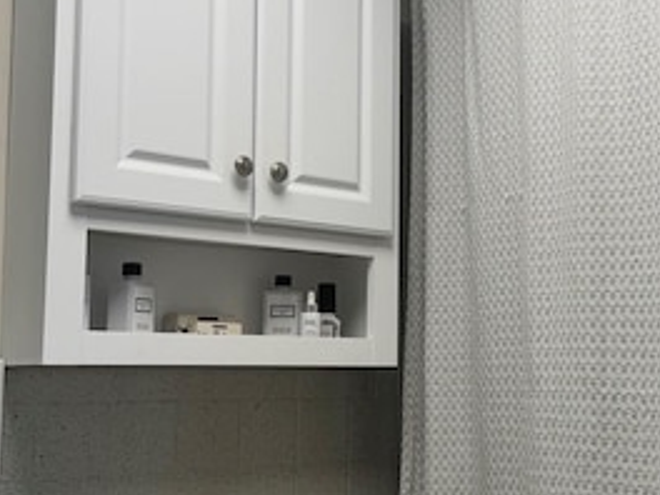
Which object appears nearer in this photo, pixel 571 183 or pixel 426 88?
pixel 571 183

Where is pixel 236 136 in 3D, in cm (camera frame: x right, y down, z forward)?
(-15, -19, 177)

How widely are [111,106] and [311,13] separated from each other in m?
0.44

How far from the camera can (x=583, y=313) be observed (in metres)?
1.64

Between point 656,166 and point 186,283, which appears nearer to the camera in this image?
point 656,166

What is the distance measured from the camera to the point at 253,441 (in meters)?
2.01

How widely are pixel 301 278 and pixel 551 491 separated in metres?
0.68

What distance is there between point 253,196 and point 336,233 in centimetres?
20

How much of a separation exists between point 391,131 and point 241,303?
17.0 inches

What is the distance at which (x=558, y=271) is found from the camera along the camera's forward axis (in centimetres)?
169

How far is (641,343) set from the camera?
156 cm

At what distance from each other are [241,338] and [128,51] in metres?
0.50

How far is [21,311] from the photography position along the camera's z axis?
1.67 metres

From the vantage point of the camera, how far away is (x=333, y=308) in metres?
2.01

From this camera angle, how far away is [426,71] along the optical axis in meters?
2.07

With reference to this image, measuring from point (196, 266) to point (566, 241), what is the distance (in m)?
0.68

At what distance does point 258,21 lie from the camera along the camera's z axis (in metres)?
1.81

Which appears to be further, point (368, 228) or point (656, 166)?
point (368, 228)

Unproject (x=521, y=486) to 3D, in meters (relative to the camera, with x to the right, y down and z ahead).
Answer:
(0.33, 0.41, 1.76)

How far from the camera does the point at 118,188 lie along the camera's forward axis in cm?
164

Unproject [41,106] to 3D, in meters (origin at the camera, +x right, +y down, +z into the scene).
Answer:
(-0.44, -0.22, 1.67)
